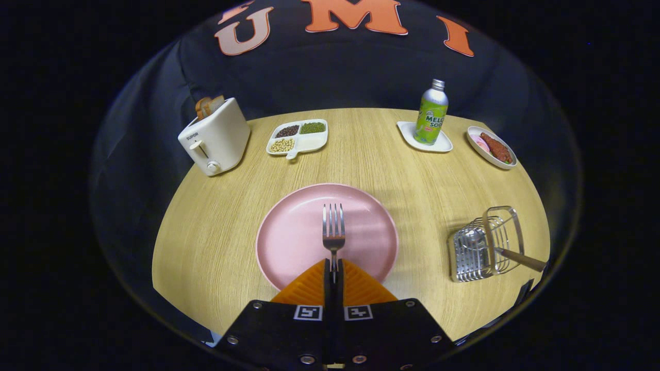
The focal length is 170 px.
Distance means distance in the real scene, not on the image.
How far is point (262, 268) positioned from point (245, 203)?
0.540ft

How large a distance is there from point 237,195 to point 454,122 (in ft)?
2.31

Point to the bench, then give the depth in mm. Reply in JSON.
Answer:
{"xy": [216, 227], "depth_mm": 268}

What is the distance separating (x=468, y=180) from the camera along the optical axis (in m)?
0.28

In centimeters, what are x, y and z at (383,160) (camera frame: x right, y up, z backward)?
(10.4, 7.8, -34.1)

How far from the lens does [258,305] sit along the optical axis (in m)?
0.06

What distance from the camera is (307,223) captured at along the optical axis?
0.26m

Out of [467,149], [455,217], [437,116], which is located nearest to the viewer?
[455,217]

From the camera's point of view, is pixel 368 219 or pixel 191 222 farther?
pixel 191 222

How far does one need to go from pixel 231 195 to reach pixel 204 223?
0.317 feet

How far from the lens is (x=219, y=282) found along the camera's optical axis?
194 mm

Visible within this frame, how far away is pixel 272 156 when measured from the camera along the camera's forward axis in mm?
387

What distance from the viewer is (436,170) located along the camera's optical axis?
1.016 feet

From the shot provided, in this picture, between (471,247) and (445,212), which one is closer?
(471,247)

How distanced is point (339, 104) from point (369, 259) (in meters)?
0.63

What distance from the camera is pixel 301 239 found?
24.1 cm

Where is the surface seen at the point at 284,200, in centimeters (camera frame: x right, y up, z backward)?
(-7.9, -1.4, -26.2)

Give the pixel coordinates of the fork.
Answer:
[334, 232]

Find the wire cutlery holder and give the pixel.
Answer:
(482, 248)

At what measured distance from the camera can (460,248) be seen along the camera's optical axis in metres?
0.18

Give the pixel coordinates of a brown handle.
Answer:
[521, 259]

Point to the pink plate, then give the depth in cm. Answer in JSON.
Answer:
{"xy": [289, 237], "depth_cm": 24.3}
